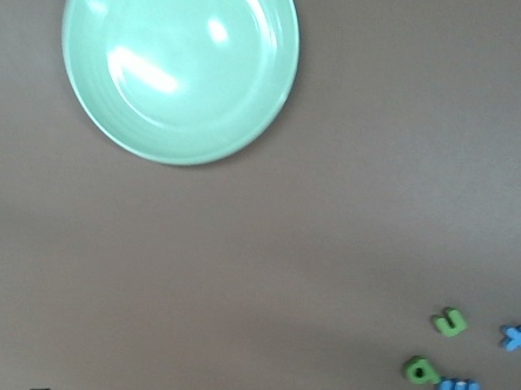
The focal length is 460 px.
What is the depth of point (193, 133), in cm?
41.3
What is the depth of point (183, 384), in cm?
47.2
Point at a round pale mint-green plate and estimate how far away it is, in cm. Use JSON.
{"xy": [182, 44], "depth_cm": 40.4}
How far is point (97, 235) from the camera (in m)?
0.44
